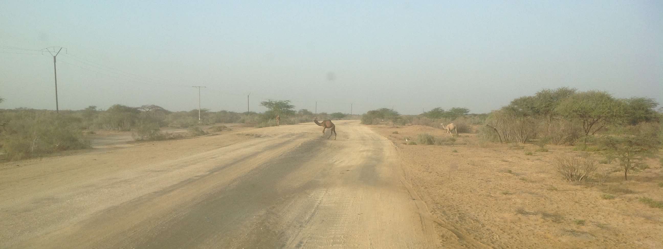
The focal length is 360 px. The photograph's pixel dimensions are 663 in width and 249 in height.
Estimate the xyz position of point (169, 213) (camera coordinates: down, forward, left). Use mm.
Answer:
(1495, 6023, 2722)

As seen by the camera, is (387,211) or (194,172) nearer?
(387,211)

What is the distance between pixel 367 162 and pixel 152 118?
34.3 m

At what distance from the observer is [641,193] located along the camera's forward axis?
782cm

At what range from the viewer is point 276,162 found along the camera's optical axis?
1240 centimetres

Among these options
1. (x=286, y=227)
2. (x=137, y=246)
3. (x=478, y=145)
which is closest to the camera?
(x=137, y=246)

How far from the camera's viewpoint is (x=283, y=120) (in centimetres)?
5350

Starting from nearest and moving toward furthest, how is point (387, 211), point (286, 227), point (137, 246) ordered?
point (137, 246) < point (286, 227) < point (387, 211)

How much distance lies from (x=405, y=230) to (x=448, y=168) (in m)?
7.14

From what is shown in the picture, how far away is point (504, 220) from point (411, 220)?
65.5 inches

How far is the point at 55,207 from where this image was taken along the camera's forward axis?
6227 millimetres

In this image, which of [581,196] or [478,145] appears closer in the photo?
[581,196]

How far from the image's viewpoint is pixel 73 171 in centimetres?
980

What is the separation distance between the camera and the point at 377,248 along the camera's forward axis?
16.3 ft

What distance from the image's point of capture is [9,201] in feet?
21.2

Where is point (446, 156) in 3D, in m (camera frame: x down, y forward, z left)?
(1.40, 15.52, -5.01)

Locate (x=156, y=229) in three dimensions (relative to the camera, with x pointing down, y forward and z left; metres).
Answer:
(1.54, 5.23, 2.56)

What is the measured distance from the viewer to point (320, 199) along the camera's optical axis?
24.8 ft

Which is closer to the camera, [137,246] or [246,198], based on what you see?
[137,246]

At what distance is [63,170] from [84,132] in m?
18.5

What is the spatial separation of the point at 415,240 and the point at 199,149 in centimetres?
1222

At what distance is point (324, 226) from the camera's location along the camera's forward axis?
19.0 ft

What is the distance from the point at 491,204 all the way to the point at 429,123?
1720 inches
